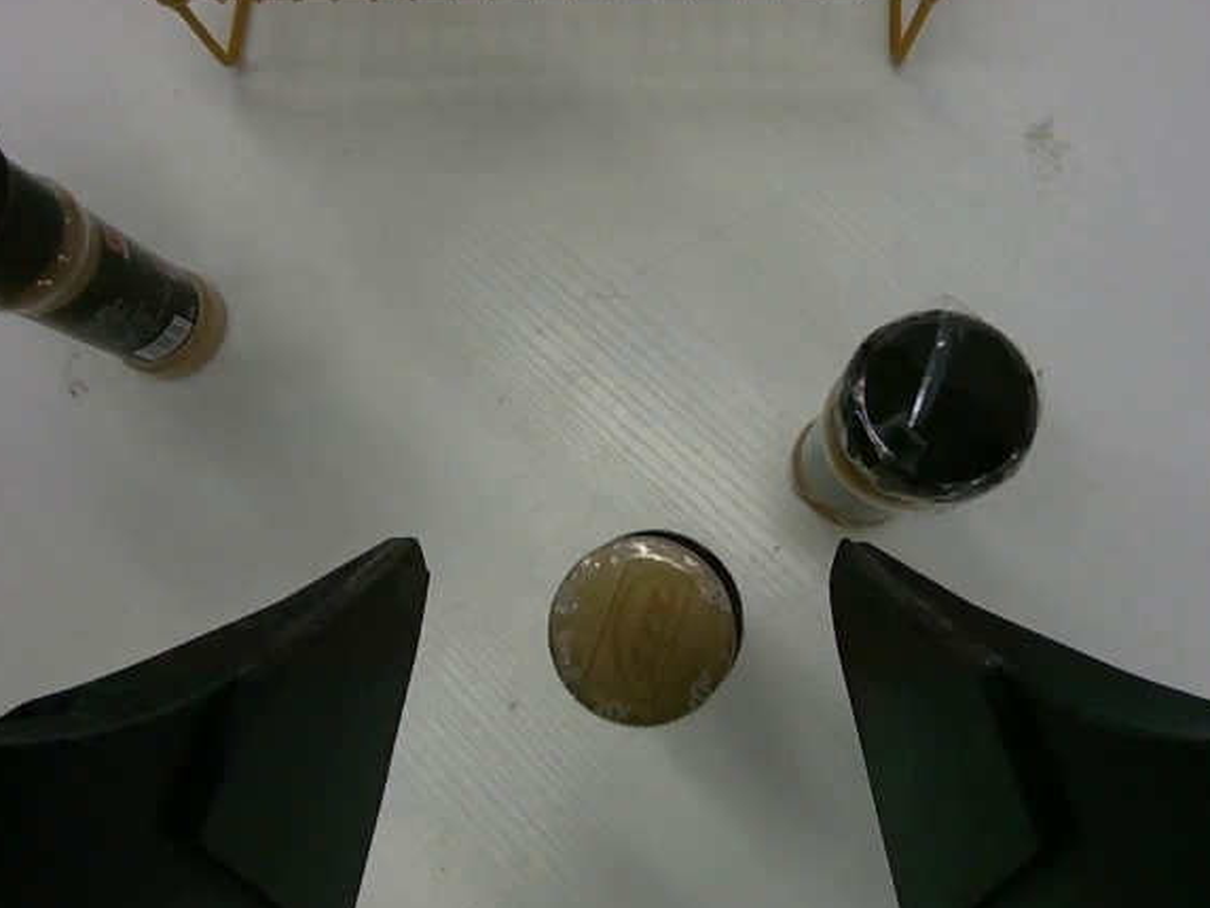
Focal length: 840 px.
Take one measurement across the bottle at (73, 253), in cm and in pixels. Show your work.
Real span ≈ 3.4 cm
Edge pixels: (31, 318), (98, 218)
Span in the image = √((98 - 31)² + (318 - 218)²) = 120 px
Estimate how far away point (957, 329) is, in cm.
17.3
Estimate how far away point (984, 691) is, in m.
0.082
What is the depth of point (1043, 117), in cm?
29.1
